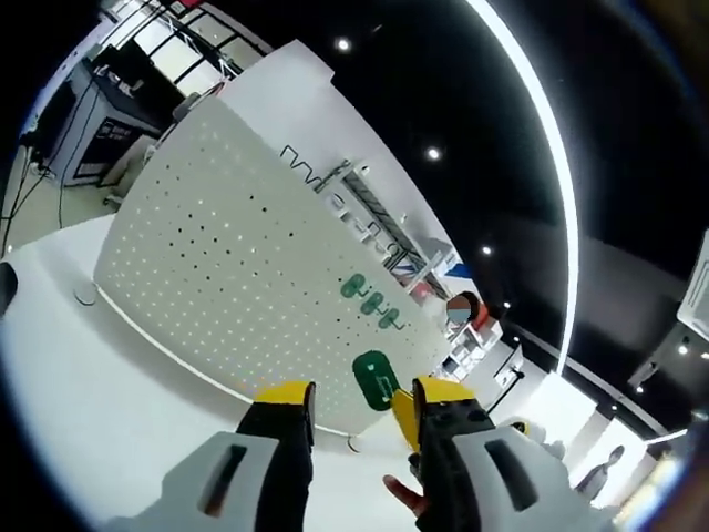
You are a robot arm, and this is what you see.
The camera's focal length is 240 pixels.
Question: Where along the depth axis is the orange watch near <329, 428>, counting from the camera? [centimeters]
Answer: orange watch not visible

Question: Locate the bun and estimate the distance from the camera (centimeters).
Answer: bun not found

Question: Tell me whether the point at <338, 186> is closer to the camera than the large white perforated pegboard panel near <233, 276>. Answer yes or no.
Answer: no

Question: Has the point at <193, 398> got more than 70 cm of space between it and the camera? Answer yes or no.
Answer: no

